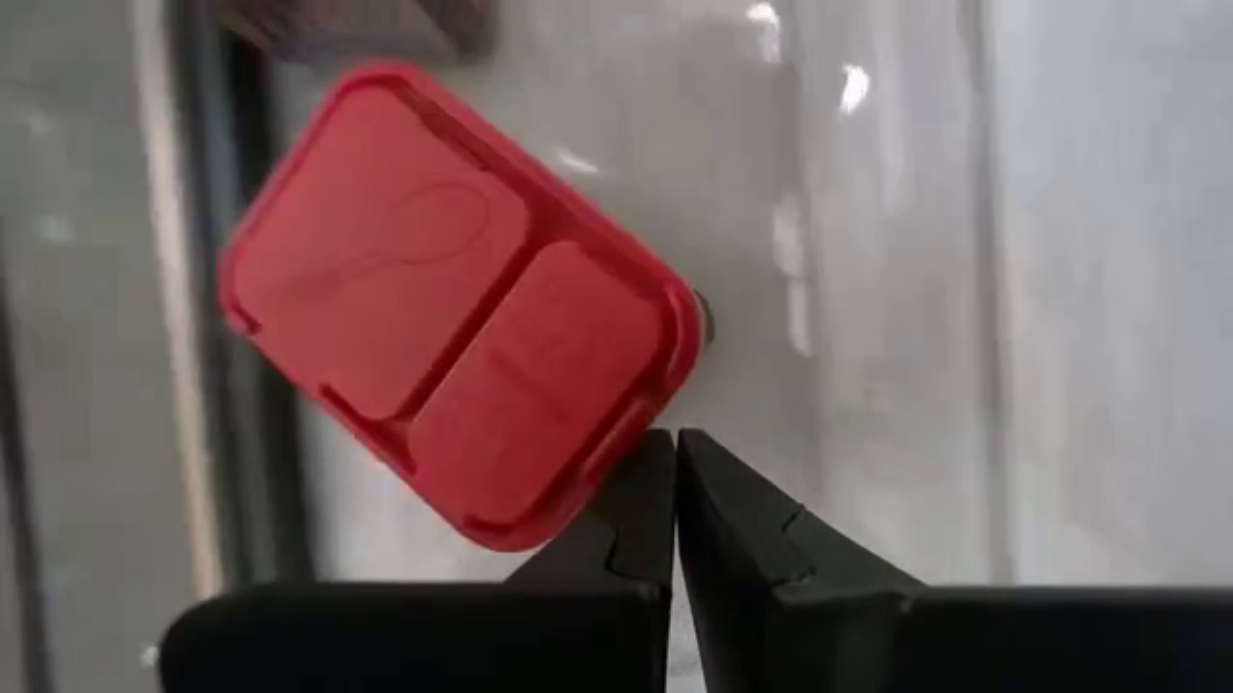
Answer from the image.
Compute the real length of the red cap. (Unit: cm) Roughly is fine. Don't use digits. Seven centimetres
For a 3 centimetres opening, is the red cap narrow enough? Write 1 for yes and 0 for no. 0
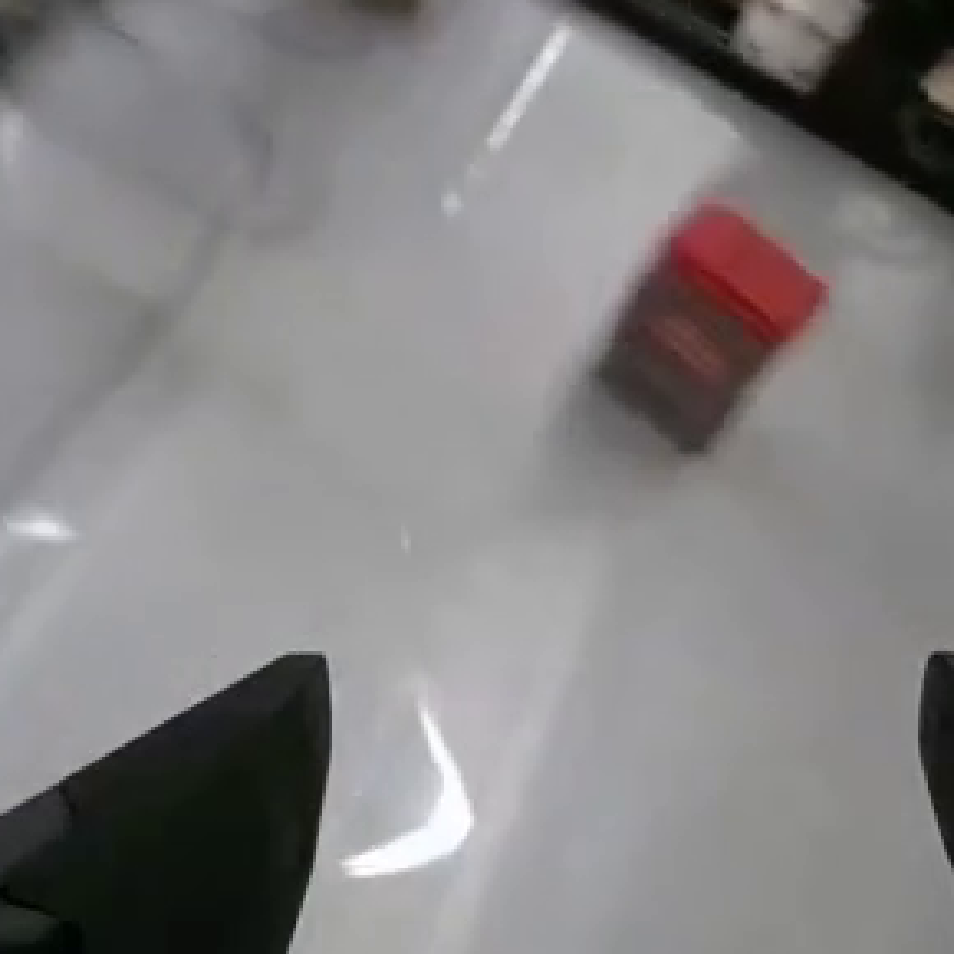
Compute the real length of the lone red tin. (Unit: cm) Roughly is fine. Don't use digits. Nine centimetres
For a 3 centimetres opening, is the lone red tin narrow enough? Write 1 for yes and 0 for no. 0
